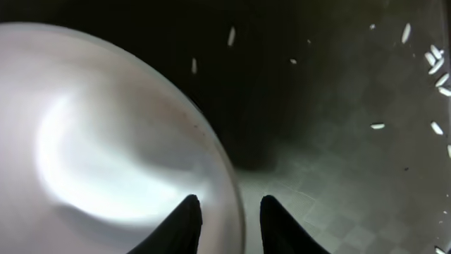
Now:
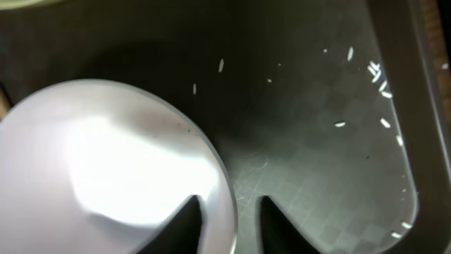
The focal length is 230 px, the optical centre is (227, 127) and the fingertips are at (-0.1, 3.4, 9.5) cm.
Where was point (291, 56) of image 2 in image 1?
[327, 30]
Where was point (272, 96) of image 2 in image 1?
[294, 83]
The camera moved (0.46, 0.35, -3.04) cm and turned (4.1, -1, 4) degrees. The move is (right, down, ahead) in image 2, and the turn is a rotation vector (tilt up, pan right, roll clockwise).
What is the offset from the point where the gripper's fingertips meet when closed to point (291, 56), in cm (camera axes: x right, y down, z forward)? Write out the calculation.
Match in image 1: (327, 30)
Lens distortion: small
Corrected for the turn = (327, 30) rotated by (-4.1, 1, -4) degrees = (323, 42)
Disparity in x = 323 − 291 = 32 px
Pixels from centre = 323 − 227 = 96 px
Depth = (focal length × move right − pixels from centre × move ahead) ÷ disparity = (230 × 0.46 − 96 × (-3.04)) ÷ 32 = (105.8 − (-291.84)) ÷ 32 = 397.64 ÷ 32 = 12.4 cm
Right of the camera = (x − centre x) × depth ÷ focal length = (291 − 227) × 12.4 ÷ 230 = 3.5 cm
Down from the camera = (y − centre y) × depth ÷ focal length = (56 − 127) × 12.4 ÷ 230 = -3.8 cm
From the fingertips = (right, down, depth) − fingertips = (3.5, -3.8, 12.4) − (-0.1, 3.4, 9.5) = (3.6, -7.2, 2.9) cm
Would closing now pinch that exact spot? no
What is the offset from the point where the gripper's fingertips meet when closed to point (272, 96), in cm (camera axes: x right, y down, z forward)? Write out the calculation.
Match in image 1: (294, 83)
Lens distortion: small
Corrected for the turn = (294, 83) rotated by (-4.1, 1, -4) degrees = (295, 95)
Disparity in x = 295 − 272 = 23 px
Pixels from centre = 295 − 227 = 68 px
Depth = (focal length × move right − pixels from centre × move ahead) ÷ disparity = (230 × 0.46 − 68 × (-3.04)) ÷ 23 = (105.8 − (-206.72)) ÷ 23 = 312.52 ÷ 23 = 13.6 cm
Right of the camera = (x − centre x) × depth ÷ focal length = (272 − 227) × 13.6 ÷ 230 = 2.7 cm
Down from the camera = (y − centre y) × depth ÷ focal length = (96 − 127) × 13.6 ÷ 230 = -1.8 cm
From the fingertips = (right, down, depth) − fingertips = (2.7, -1.8, 13.6) − (-0.1, 3.4, 9.5) = (2.8, -5.2, 4.1) cm
Would closing now pinch that exact spot? no
